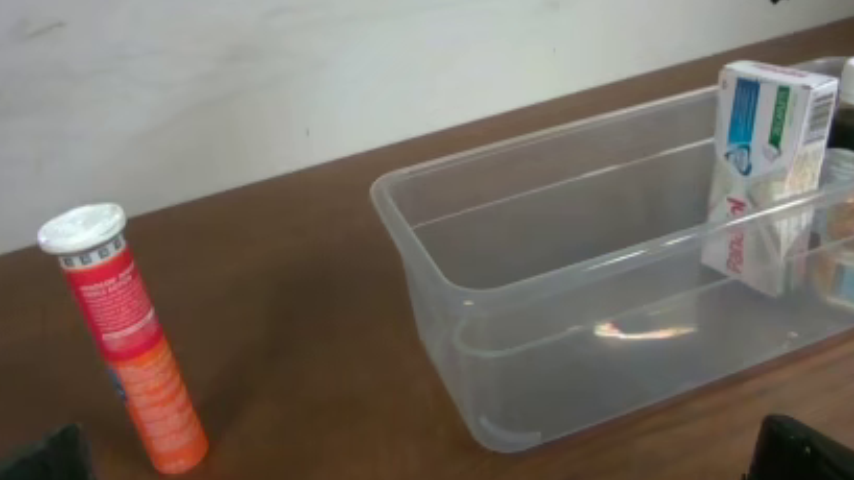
[INFO] gap fingertips the box located at 775,99 (inches): 12
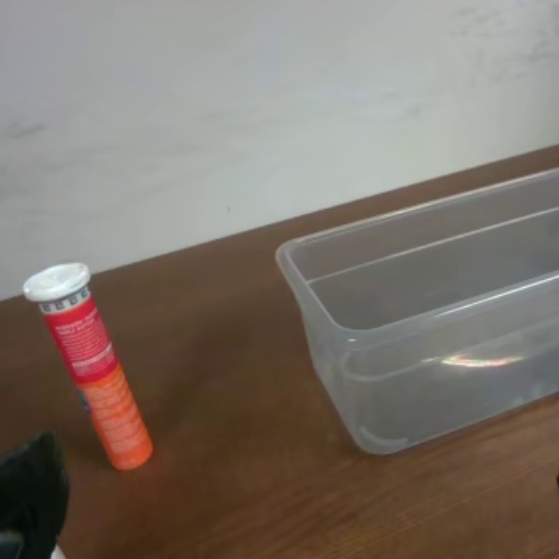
[INFO] gap fingertips the box located at 494,293 (inches): 8
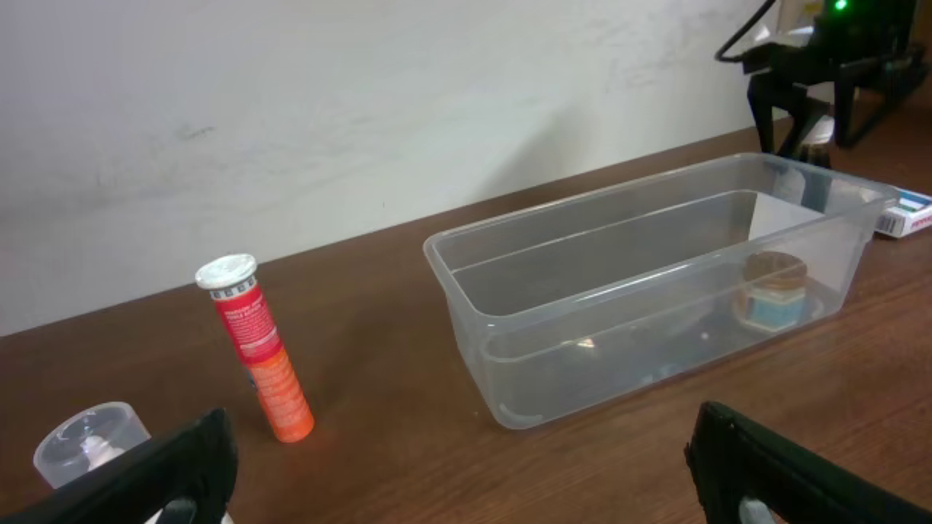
[INFO] gap fingertips the small jar (inches): 13
